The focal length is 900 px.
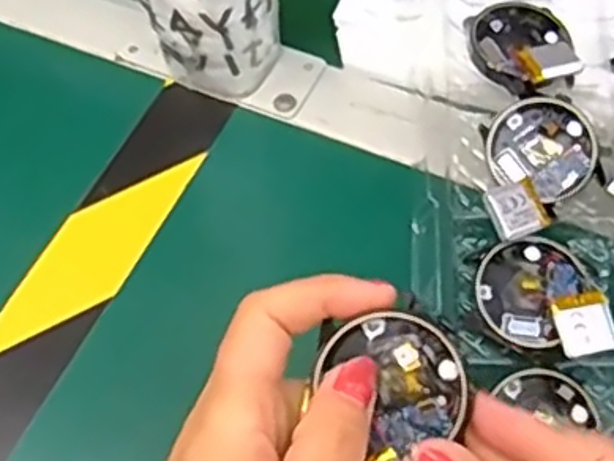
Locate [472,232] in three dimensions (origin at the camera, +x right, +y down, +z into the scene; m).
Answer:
(0.068, 0.001, 0.362)

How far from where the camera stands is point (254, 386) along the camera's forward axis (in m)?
0.249

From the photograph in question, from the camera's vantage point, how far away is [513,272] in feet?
1.169

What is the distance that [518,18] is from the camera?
1.291 ft

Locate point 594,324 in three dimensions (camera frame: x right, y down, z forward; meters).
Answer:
(0.107, 0.035, 0.331)

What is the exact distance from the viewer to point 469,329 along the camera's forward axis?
1.165ft

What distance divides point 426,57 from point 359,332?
0.170 m

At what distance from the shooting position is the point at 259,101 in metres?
0.431

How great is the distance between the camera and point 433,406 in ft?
0.839

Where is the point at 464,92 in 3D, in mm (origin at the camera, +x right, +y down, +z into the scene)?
(68, -59, 379)

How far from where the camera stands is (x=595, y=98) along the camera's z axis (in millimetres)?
375

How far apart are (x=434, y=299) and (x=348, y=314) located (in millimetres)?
101

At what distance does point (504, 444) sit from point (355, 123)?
206mm

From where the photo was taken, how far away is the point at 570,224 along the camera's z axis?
1.182 feet

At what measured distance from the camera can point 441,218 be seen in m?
0.351

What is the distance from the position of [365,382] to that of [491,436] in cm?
3.8

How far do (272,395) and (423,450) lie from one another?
45mm
